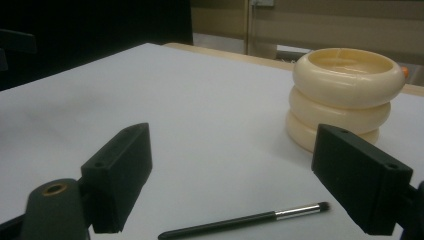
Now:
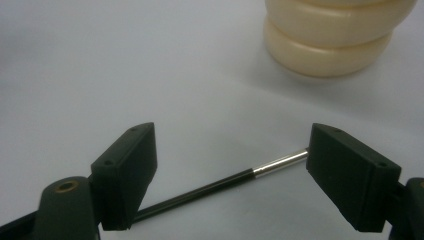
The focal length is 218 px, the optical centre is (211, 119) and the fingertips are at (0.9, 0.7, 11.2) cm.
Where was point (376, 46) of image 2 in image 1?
[370, 138]
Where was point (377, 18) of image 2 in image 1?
[365, 117]
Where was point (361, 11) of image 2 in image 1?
[353, 112]
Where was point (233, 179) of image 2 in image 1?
[256, 217]
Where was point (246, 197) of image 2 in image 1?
[269, 235]
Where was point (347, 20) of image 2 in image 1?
[344, 117]
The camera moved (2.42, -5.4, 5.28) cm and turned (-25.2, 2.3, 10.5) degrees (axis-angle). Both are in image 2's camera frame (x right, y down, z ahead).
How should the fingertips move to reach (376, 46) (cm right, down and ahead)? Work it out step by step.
In image 1: (370, 138)
Lens distortion: small
With the camera's turn undone = (370, 138) rotated by (25.2, -2.3, -10.5) degrees = (362, 8)
Disparity in y = 8 - 46 = -38 px
Pixels from centre = 8 - 119 = -111 px
Depth = (focal length × move down - pixels from centre × move ahead) / disparity = (218 × (-5.4) - (-111) × 5.28) / (-38) = (-1177.2 - (-586.08)) / (-38) = -591.12 / (-38) = 15.6 cm
Right of the camera = (x - centre x) × depth / focal length = (376 - 211) × 15.6 / 218 = 11.8 cm
Down from the camera = (y - centre y) × depth / focal length = (46 - 119) × 15.6 / 218 = -5.2 cm
Offset = (right, down, depth) - fingertips = (11.8, -5.2, 15.6) - (0.9, 0.7, 11.2) = (10.9, -5.9, 4.4) cm
If I closed now, would that point be between the fingertips? no
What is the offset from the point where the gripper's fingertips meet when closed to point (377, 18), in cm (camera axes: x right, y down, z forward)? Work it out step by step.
In image 1: (365, 117)
Lens distortion: small
With the camera's turn undone = (365, 117) rotated by (25.2, -2.3, -10.5) degrees = (360, -16)
Disparity in y = -16 - 18 = -34 px
Pixels from centre = -16 - 119 = -135 px
Depth = (focal length × move down - pixels from centre × move ahead) / disparity = (218 × (-5.4) - (-135) × 5.28) / (-34) = (-1177.2 - (-712.8)) / (-34) = -464.4 / (-34) = 13.7 cm
Right of the camera = (x - centre x) × depth / focal length = (377 - 211) × 13.7 / 218 = 10.4 cm
Down from the camera = (y - centre y) × depth / focal length = (18 - 119) × 13.7 / 218 = -6.3 cm
Offset = (right, down, depth) - fingertips = (10.4, -6.3, 13.7) - (0.9, 0.7, 11.2) = (9.5, -7.0, 2.5) cm
If I closed now, would that point be between the fingertips? no
